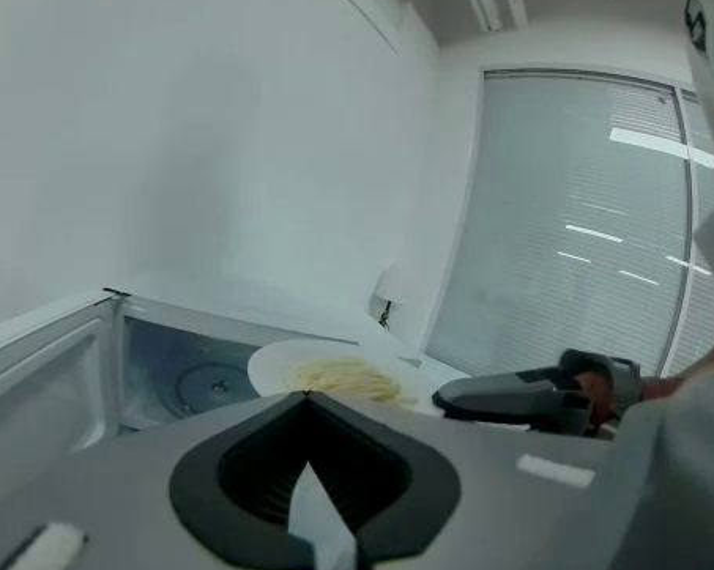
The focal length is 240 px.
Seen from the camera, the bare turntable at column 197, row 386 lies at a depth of 38 centimetres.
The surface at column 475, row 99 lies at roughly 107 centimetres from the camera.
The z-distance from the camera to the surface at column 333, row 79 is 67 centimetres.
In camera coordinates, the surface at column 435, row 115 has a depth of 120 centimetres.
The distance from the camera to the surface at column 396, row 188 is 109 centimetres.
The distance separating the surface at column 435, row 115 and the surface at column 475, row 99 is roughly 24 centimetres.
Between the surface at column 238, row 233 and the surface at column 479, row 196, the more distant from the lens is the surface at column 479, row 196.
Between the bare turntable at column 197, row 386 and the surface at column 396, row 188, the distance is 109 centimetres.
